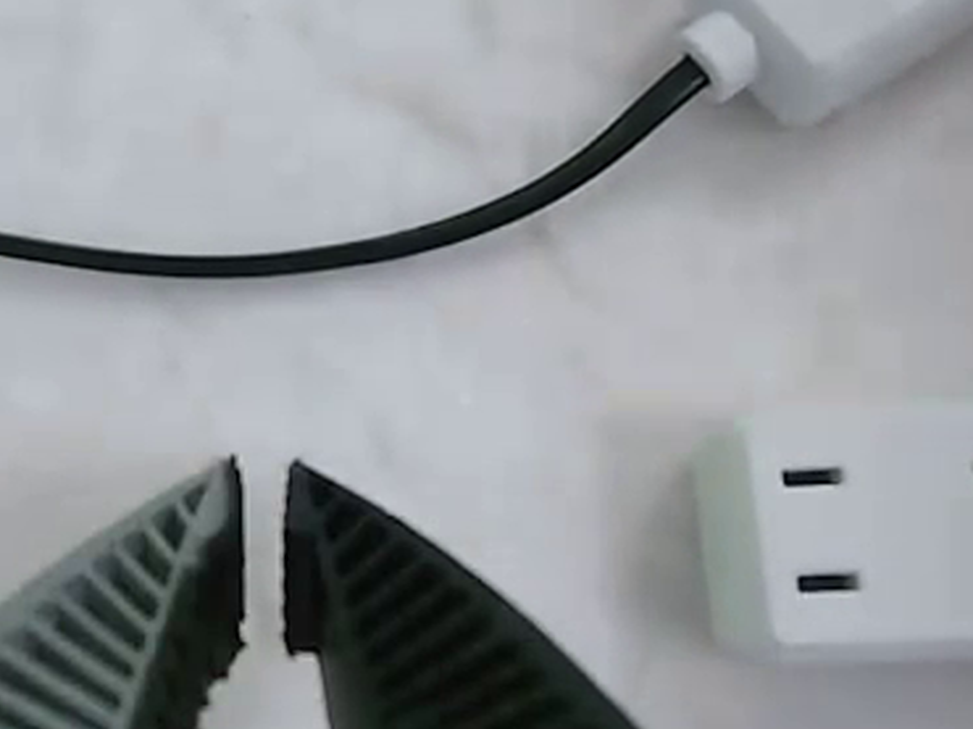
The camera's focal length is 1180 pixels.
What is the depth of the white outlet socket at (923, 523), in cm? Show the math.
True size ≈ 2.9 cm
Edge pixels: (919, 404), (928, 659)
Size in the image = √((928 - 919)² + (659 - 404)²) = 255 px
Distance = focal length × true size / size in the image = 1180 × 2.9 / 255 = 13.4 cm
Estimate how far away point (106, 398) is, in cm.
17.4
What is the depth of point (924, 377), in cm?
15.5
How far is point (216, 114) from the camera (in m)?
0.183
